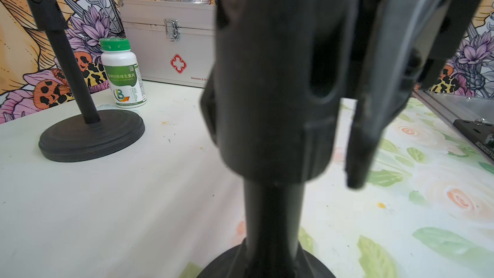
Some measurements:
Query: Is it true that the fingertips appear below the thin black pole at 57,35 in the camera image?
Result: Yes.
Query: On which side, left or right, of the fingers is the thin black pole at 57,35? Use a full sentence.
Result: Aligning the TCP with the thin black pole at 57,35 requires a shift to the left.
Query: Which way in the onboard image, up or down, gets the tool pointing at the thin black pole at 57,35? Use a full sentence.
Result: As shown by the wrist cam, the gripper reaches the thin black pole at 57,35 in aim by moving up.
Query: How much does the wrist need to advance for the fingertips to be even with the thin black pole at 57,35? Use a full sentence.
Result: The fingertips would draw level with the thin black pole at 57,35 after a forward move of 182 mm.
